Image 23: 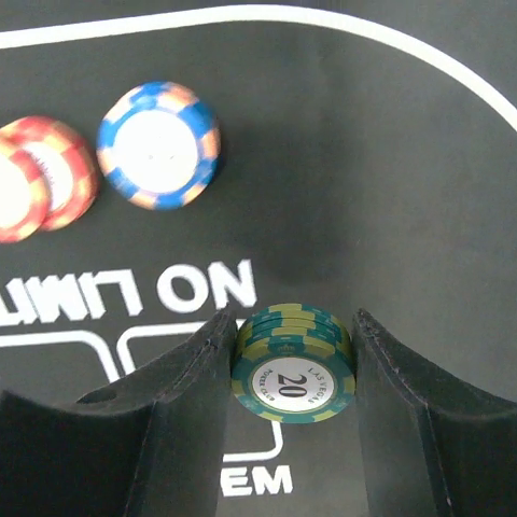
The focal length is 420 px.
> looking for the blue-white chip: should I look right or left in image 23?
Left
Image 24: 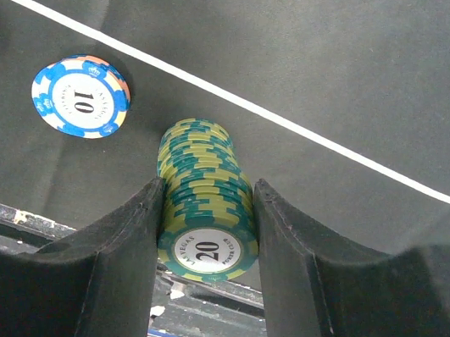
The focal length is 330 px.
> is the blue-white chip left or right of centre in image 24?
Left
